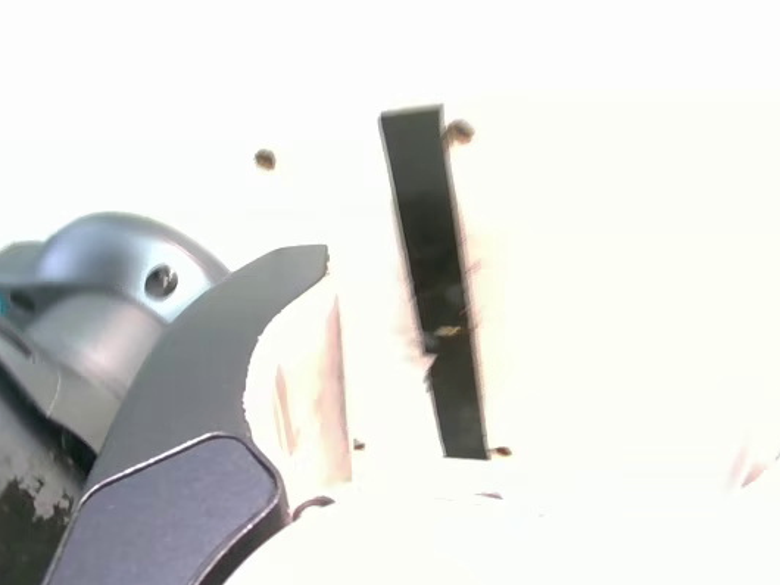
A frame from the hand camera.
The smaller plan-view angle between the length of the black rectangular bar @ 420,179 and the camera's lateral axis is 79 deg.
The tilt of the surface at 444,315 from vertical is 90 deg.
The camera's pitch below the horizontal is 54 deg.
